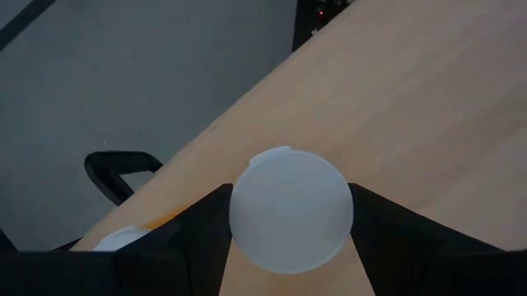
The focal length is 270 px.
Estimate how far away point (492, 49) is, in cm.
15.3
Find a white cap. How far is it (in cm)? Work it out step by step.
Position in the image: (290, 209)
Opposite edges: (275, 272), (306, 151)
Apparent size = sqrt((306 - 275)^2 + (272 - 151)^2) = 125 px
Actual size ≈ 4.5 cm
Depth = focal length * actual size / apparent size = 270 * 4.5 / 125 = 9.7 cm
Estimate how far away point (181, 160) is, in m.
0.165
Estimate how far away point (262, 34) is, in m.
1.127
